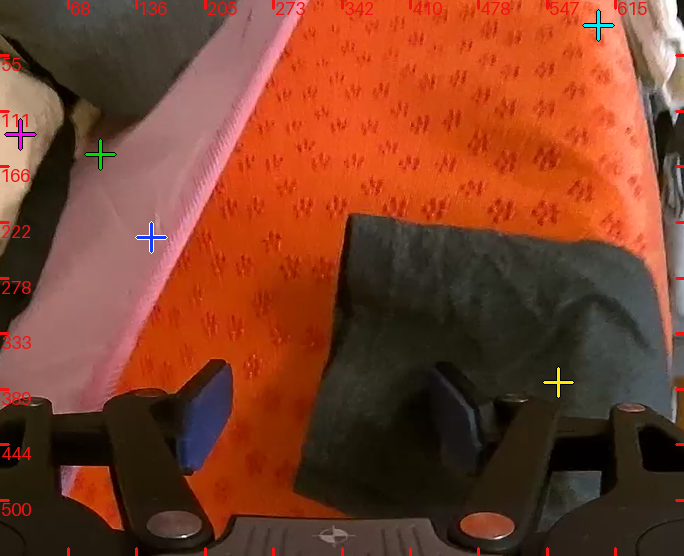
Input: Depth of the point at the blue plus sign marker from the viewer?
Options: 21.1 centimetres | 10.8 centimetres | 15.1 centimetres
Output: 15.1 centimetres
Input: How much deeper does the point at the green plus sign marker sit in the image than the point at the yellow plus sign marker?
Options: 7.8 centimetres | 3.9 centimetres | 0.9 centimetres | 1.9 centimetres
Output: 7.8 centimetres
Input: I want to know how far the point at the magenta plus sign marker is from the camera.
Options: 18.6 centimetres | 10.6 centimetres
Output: 18.6 centimetres
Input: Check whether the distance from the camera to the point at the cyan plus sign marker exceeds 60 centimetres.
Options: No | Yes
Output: No
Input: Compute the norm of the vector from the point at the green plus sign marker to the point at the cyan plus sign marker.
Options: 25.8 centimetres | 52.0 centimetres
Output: 25.8 centimetres
